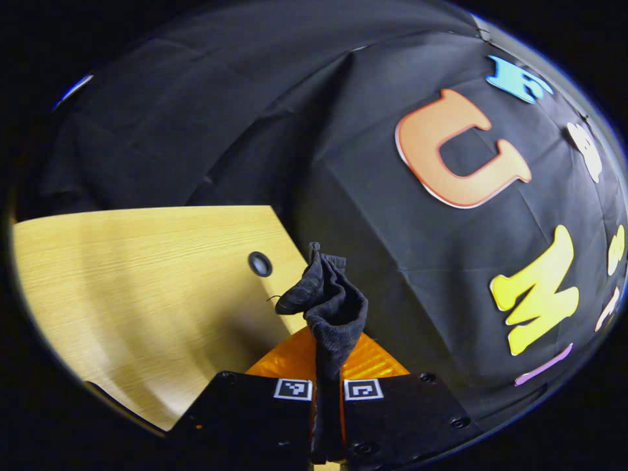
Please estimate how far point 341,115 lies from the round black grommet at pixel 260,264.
About 434 millimetres
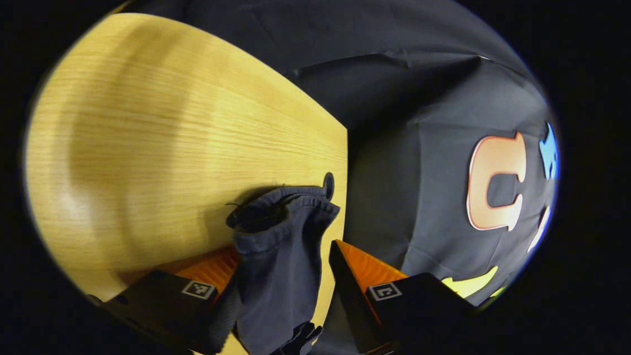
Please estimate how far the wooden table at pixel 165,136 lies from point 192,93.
About 41 millimetres
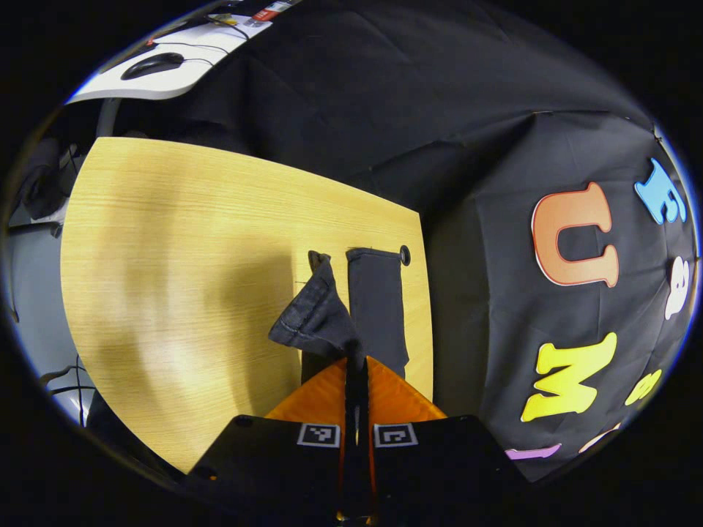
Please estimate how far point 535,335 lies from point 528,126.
About 691 millimetres
